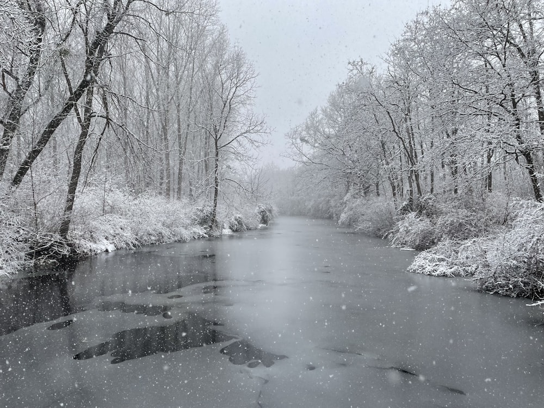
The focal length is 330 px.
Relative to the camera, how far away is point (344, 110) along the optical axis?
75.9 ft

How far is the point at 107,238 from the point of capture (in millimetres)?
13008

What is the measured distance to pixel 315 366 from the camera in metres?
3.94

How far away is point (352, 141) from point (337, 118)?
398 inches

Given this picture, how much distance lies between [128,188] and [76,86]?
5.85 meters

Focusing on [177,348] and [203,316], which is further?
[203,316]

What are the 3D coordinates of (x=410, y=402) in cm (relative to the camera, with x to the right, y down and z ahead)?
(134, 192, 323)

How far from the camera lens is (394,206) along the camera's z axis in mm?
17672

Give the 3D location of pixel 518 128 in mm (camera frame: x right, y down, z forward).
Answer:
(6198, -1893, 8414)

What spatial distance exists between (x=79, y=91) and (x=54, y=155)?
3.65m

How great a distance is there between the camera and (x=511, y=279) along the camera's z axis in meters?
6.74

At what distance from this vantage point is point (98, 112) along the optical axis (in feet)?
34.8

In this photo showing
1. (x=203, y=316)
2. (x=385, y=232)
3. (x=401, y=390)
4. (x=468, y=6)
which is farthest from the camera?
(x=385, y=232)

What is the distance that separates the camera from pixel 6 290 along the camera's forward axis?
288 inches

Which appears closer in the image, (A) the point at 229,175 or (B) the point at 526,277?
(B) the point at 526,277

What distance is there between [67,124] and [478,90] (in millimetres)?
15879

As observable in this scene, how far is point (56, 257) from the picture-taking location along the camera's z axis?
10156 millimetres

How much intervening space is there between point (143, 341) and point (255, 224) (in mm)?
20013

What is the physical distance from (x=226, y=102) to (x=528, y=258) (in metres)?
17.4

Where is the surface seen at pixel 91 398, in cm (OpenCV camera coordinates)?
(-178, 191, 329)

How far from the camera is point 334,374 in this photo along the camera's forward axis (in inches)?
148

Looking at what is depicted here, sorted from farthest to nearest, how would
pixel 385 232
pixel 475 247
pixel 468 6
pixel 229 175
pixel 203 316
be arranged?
pixel 229 175
pixel 385 232
pixel 468 6
pixel 475 247
pixel 203 316

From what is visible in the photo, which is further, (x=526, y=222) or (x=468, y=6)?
(x=468, y=6)
